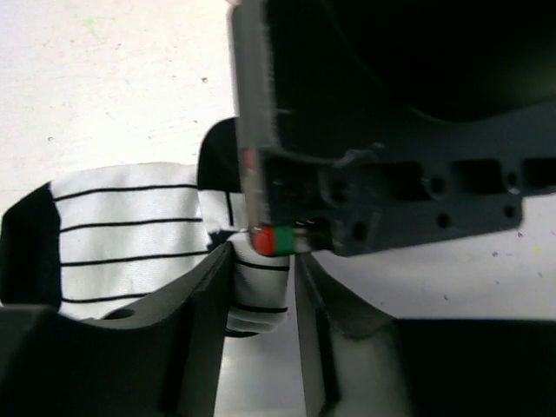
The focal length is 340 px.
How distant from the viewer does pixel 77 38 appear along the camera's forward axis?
0.607 feet

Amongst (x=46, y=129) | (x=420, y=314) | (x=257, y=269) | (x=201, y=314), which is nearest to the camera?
(x=201, y=314)

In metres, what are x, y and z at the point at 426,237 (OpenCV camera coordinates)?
(0.028, 0.005, 0.064)

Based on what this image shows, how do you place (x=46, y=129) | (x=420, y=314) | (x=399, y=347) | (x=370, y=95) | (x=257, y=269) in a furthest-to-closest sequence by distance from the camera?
(x=46, y=129)
(x=420, y=314)
(x=257, y=269)
(x=370, y=95)
(x=399, y=347)

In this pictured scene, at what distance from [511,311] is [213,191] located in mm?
147

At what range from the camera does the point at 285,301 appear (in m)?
0.142

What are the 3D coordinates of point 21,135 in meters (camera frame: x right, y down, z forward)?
(-0.137, -0.041, 0.181)

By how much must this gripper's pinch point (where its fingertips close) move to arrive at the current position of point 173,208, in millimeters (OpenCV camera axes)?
(-43, -19, 11)

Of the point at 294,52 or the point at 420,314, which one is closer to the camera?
the point at 294,52

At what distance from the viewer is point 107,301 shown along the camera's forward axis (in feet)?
0.509

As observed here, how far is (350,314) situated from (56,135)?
7.12 inches

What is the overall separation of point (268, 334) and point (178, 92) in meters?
0.131

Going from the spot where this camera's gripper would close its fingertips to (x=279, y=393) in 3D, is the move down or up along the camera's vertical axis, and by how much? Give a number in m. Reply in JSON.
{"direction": "down", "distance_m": 0.068}

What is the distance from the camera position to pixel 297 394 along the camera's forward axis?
157 millimetres

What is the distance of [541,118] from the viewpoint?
0.227ft

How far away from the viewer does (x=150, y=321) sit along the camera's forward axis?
0.212 ft

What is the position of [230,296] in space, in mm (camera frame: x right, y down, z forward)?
(-18, 34, 136)

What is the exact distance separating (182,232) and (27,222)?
0.248ft

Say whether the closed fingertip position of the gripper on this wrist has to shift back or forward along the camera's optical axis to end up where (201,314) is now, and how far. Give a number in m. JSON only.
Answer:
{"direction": "back", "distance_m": 0.058}

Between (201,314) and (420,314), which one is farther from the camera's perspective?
(420,314)

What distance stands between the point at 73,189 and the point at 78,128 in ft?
0.121

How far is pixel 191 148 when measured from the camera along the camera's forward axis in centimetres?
17.3

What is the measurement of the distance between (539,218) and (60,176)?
239 millimetres

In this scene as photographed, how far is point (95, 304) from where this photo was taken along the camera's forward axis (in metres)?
0.155

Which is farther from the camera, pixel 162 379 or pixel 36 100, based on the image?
pixel 36 100

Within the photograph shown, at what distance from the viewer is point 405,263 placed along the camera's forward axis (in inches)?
6.32

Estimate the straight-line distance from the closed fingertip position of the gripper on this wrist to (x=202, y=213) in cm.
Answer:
3.2
